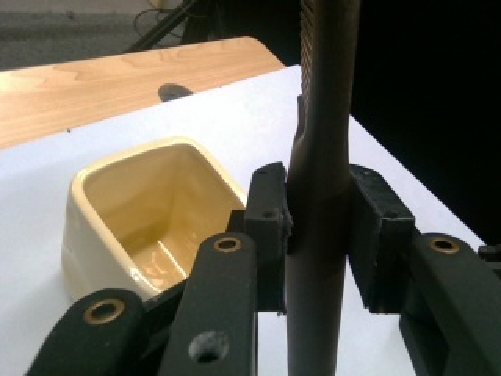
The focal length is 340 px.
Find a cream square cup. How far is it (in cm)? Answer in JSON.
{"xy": [152, 199], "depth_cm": 23.4}
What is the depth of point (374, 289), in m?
0.08
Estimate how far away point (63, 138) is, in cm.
29.5
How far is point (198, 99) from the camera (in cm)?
41.4
